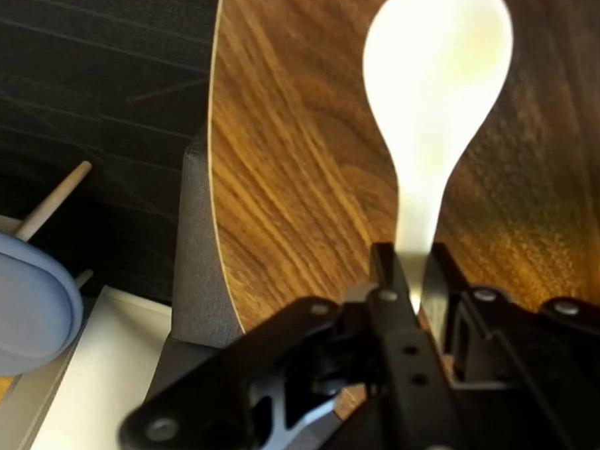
Input: Between point (84, 121) and the spoon @ (436, 64), which is at greater depth?
Output: point (84, 121)
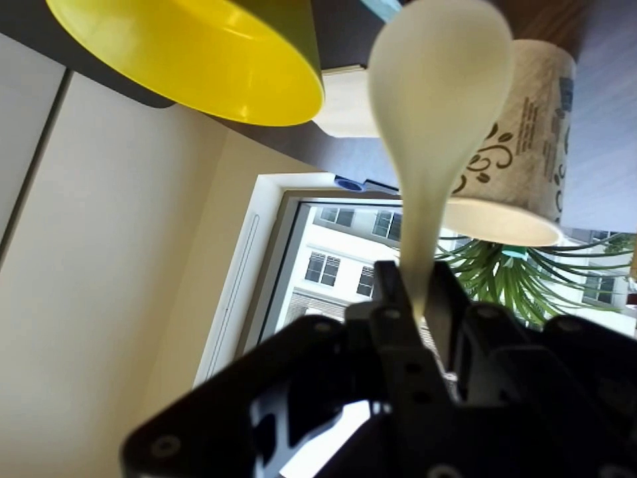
Input: Between point (265, 320) and the spoon @ (439, 73), which is at greater depth?
Output: point (265, 320)
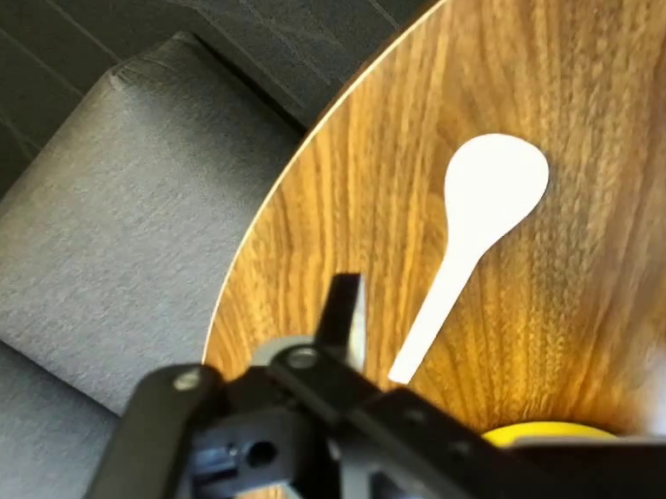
Input: Between point (21, 117) and point (421, 233), which is at greater depth?
Output: point (21, 117)
